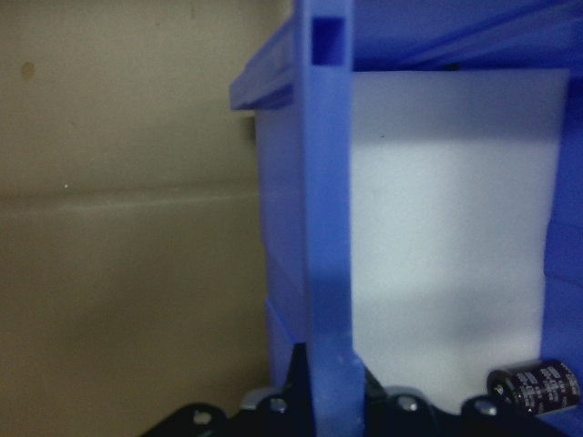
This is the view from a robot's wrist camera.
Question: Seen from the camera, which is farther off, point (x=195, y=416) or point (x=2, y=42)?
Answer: Point (x=2, y=42) is deeper.

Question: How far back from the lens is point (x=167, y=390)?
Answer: Depth: 0.241 m.

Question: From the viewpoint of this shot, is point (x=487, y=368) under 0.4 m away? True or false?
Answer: True.

